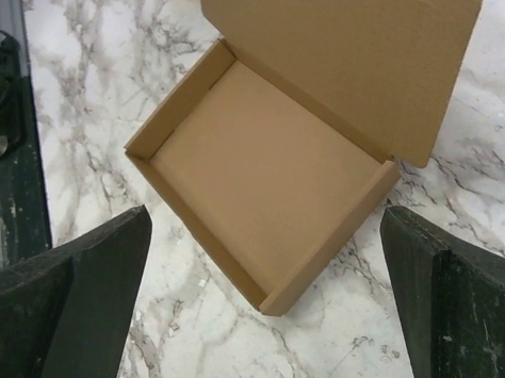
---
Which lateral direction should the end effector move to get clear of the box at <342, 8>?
left
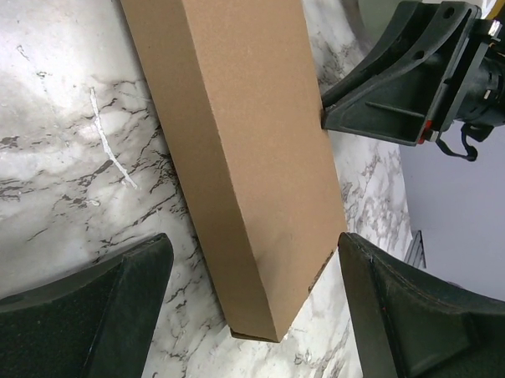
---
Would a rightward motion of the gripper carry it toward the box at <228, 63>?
nope
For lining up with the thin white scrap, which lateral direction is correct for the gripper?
left
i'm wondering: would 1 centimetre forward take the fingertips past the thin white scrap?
nope
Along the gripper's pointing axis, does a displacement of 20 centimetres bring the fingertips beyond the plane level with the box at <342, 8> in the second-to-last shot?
yep
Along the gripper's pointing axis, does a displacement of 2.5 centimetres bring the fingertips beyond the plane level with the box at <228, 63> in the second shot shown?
nope
